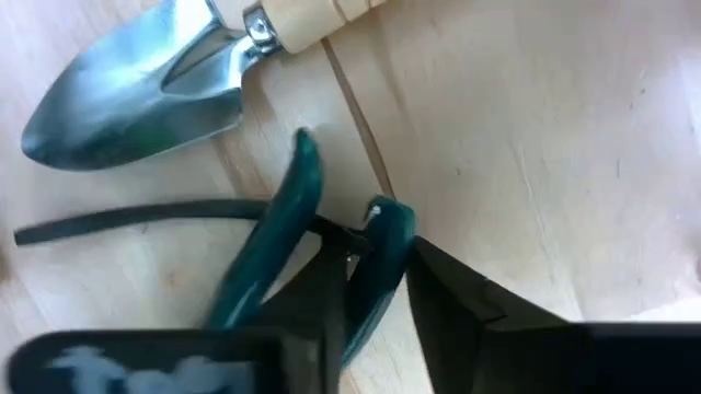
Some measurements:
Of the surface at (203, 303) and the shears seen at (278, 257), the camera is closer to the shears seen at (278, 257).
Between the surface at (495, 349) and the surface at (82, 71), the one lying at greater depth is the surface at (82, 71).
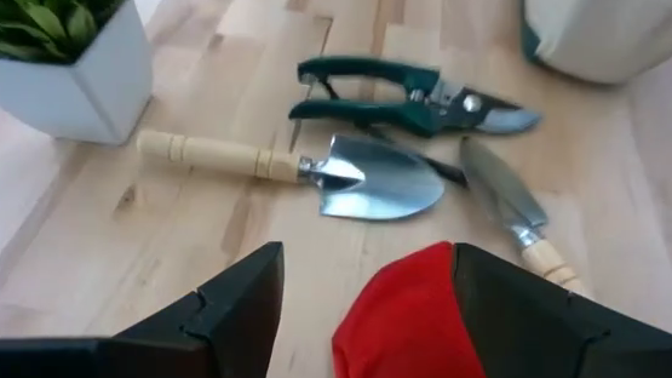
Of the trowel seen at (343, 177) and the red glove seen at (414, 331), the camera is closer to the red glove.
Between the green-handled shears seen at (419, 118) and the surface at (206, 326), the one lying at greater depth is the green-handled shears seen at (419, 118).
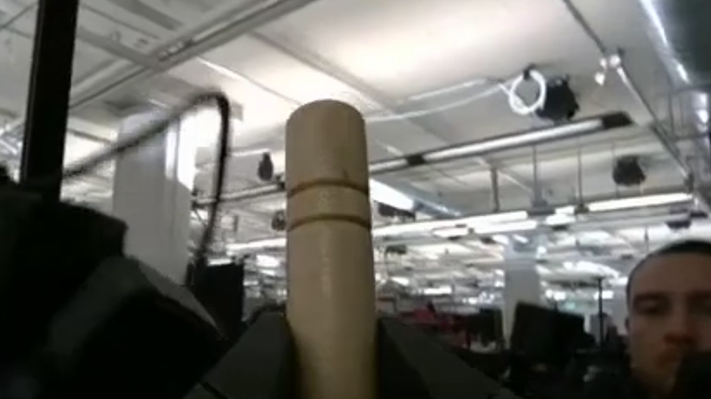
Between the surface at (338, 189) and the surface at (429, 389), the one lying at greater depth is the surface at (338, 189).
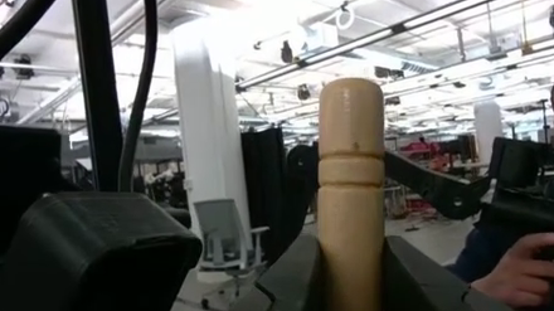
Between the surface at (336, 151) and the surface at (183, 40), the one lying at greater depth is the surface at (183, 40).
